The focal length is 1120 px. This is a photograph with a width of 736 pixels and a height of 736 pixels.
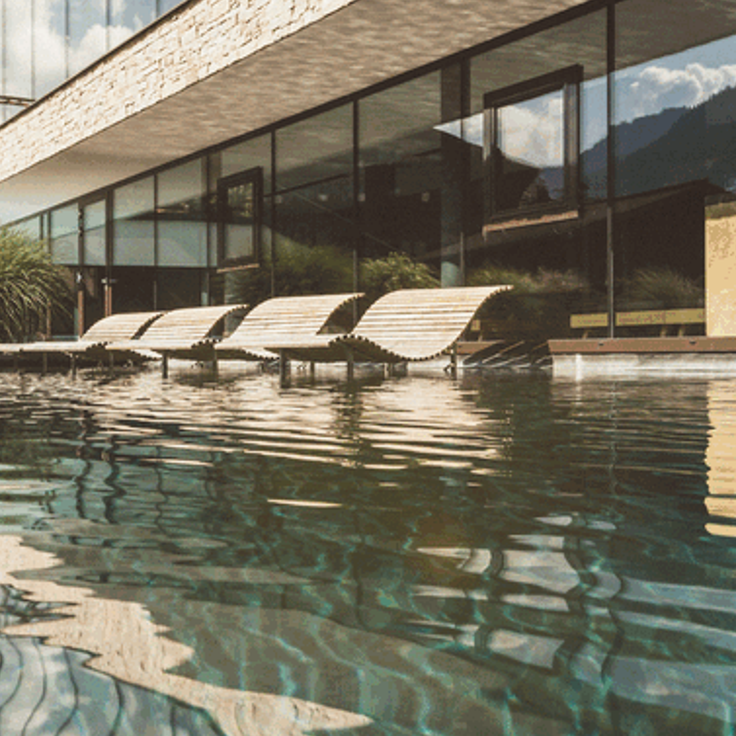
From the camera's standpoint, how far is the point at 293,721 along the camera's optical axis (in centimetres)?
101

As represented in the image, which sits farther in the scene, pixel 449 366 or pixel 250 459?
pixel 449 366

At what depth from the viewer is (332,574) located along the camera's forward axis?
1.62 meters

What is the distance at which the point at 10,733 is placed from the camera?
0.96 metres

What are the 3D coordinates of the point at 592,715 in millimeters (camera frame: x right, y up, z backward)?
(202, -316, -1038)

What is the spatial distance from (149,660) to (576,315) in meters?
9.05

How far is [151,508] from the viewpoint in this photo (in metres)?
2.25

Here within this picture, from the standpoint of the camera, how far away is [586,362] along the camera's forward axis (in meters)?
9.55

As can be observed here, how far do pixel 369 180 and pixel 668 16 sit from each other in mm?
4013

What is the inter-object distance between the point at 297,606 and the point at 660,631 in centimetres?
44

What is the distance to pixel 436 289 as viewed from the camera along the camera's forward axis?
1042cm

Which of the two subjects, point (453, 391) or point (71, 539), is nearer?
point (71, 539)

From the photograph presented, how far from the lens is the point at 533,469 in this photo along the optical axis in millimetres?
2906

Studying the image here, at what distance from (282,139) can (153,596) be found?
1268 cm

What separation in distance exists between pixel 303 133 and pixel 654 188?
514 centimetres

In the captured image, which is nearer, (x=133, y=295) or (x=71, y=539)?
(x=71, y=539)

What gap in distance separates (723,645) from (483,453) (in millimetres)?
1978

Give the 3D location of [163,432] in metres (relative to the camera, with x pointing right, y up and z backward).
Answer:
(-0.76, -0.24, -4.08)

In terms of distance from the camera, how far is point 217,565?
1.69 m

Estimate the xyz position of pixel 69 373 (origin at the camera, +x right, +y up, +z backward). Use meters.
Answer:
(-3.25, -0.06, -11.94)

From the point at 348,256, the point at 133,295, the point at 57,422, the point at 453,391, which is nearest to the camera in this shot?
the point at 57,422

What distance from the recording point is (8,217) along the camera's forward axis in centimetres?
2210

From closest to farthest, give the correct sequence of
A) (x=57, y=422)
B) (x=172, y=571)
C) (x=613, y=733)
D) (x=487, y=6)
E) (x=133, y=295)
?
(x=613, y=733) < (x=172, y=571) < (x=57, y=422) < (x=487, y=6) < (x=133, y=295)
